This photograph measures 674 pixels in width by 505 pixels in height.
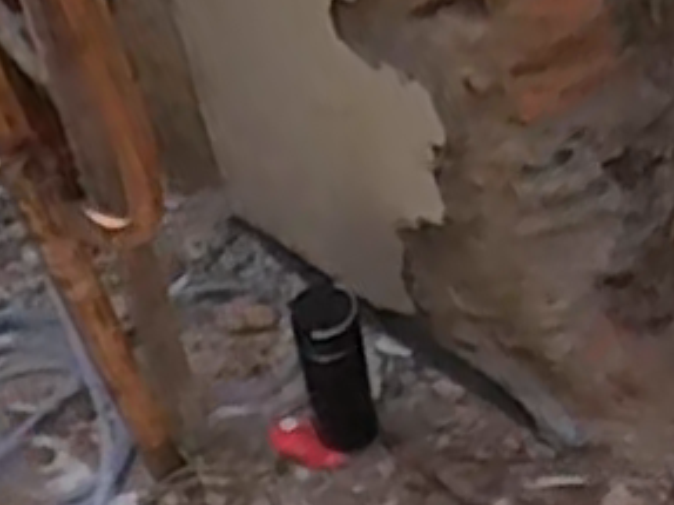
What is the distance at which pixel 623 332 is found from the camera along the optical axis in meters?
1.551

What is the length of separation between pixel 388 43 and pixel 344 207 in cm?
30.3

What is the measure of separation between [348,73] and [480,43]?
172 mm

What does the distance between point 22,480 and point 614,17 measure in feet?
2.761

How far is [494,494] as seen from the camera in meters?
1.538

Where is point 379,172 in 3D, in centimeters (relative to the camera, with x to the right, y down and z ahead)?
(4.1, -7.6, 140.8)

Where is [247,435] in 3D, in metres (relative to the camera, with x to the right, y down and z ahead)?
(-0.098, 0.203, 1.629)

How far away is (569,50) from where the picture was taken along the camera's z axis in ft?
3.834

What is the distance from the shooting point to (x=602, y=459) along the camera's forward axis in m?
1.524

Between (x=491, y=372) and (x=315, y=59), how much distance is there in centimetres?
39.9

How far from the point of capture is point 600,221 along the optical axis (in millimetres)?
1355

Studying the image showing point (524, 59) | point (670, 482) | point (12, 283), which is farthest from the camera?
point (12, 283)

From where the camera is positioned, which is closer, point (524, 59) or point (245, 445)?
point (524, 59)

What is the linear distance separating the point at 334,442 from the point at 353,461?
0.098ft

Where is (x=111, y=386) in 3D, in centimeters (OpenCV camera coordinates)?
(-21.7, 13.0, 144.1)

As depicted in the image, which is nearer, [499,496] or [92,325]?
[92,325]

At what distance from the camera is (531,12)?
1.148 meters

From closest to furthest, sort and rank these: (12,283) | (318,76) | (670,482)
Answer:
1. (318,76)
2. (670,482)
3. (12,283)

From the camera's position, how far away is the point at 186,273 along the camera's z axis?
67.80 inches

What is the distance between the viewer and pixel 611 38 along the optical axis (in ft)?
4.049

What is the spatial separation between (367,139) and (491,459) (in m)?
0.398

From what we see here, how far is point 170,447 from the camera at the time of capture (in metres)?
1.561
